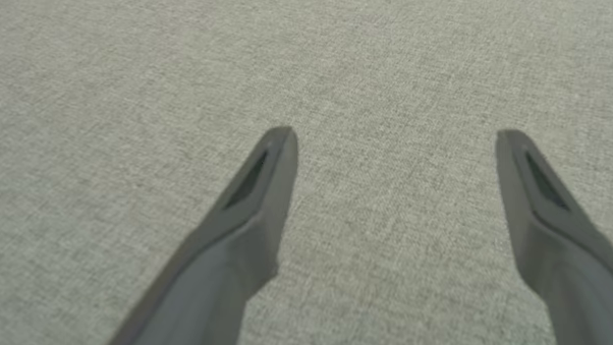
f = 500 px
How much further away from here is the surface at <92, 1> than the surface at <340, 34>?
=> 4.3 cm.
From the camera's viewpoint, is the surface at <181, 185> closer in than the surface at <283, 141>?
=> No.
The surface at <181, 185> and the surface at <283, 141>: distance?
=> 7.8 cm.
